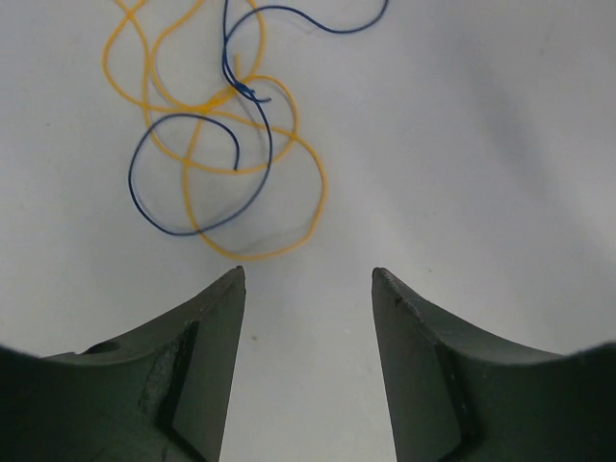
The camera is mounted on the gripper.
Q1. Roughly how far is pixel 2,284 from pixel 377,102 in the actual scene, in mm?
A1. 270 mm

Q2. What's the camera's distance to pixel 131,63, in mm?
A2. 235 mm

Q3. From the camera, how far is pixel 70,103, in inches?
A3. 9.2 in

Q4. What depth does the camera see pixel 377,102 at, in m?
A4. 0.244 m

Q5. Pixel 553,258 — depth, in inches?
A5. 10.1 in

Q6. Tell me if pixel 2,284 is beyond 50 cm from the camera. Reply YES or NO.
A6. NO

